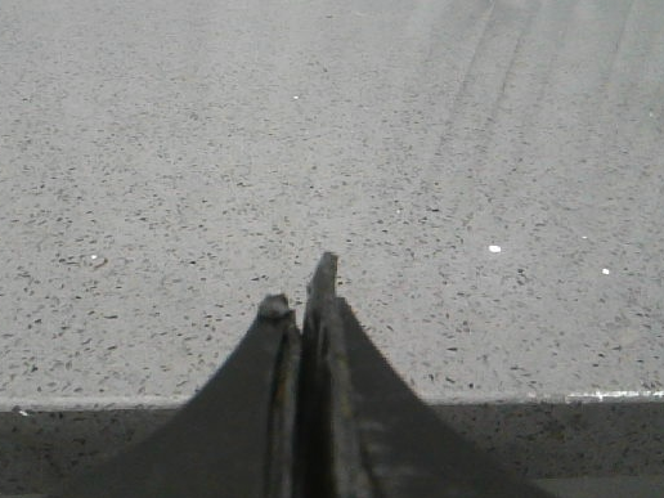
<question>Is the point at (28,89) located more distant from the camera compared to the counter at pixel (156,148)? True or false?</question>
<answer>true</answer>
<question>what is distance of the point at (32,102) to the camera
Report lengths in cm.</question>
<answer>35.0</answer>
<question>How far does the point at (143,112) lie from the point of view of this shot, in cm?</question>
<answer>35.2</answer>
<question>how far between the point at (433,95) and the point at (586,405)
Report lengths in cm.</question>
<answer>26.0</answer>
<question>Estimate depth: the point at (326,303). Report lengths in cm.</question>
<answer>11.2</answer>
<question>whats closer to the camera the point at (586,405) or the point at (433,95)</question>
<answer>point at (586,405)</answer>
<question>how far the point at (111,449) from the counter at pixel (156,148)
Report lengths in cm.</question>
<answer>17.1</answer>
